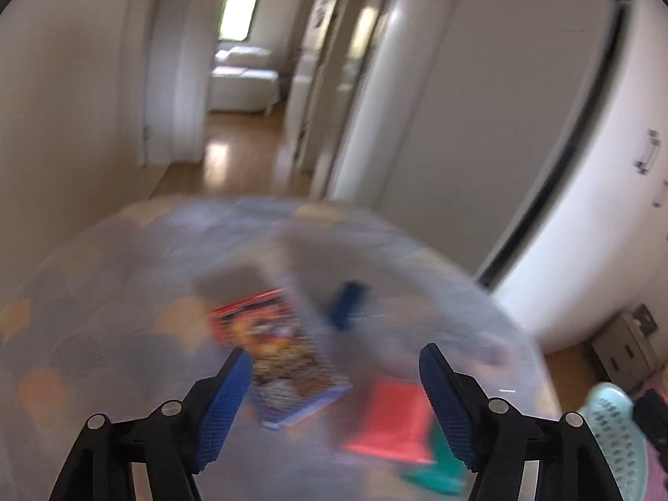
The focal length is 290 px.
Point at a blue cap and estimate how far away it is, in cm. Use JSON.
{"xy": [347, 303], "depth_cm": 21.9}
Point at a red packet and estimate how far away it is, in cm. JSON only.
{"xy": [389, 428], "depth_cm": 16.4}
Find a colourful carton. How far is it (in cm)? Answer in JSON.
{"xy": [286, 355], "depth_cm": 18.7}
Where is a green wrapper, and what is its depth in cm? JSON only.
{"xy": [433, 474], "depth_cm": 14.8}
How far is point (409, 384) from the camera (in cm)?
19.3
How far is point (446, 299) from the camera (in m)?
0.29
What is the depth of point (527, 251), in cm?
45.4
